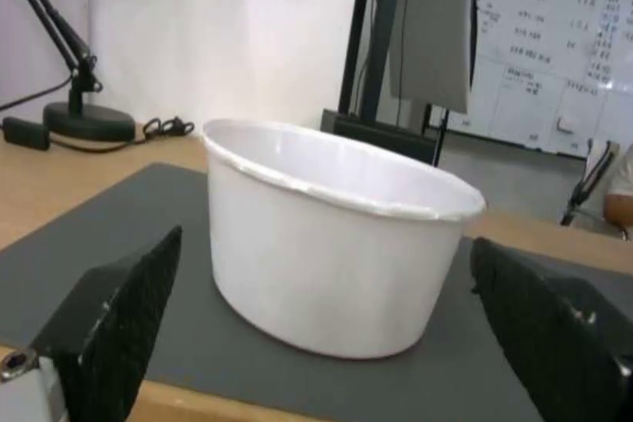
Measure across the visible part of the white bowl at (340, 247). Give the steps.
Actual span ≈ 17.6 cm
Opposite edges: (209, 206), (443, 280)
Apparent span = sqrt((443 - 209)^2 + (280 - 206)^2) = 245 px
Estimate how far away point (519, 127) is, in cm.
283.7
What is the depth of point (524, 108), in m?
2.808
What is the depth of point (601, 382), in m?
0.076
